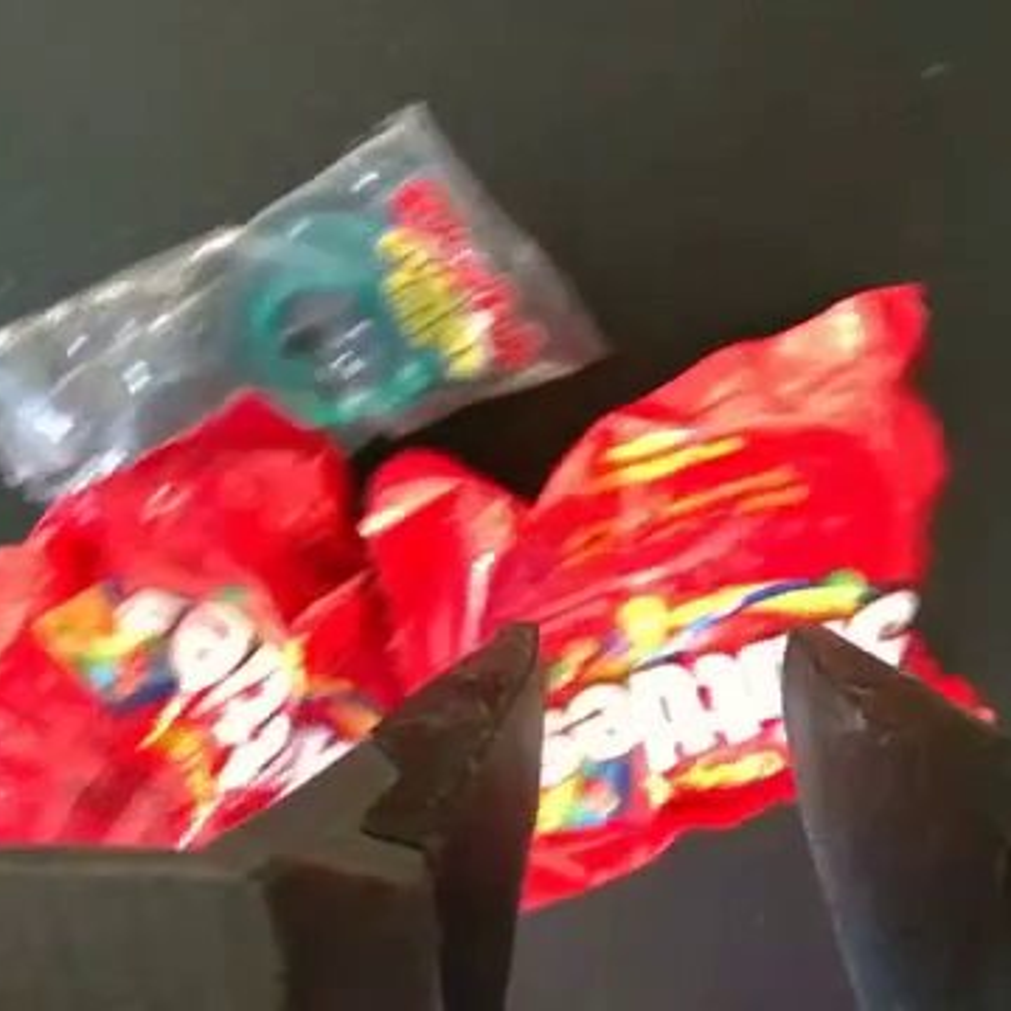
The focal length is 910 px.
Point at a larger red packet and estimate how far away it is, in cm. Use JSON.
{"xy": [725, 523], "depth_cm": 10.7}
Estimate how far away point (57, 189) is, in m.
0.11
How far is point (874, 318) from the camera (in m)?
0.11
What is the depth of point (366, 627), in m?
0.11
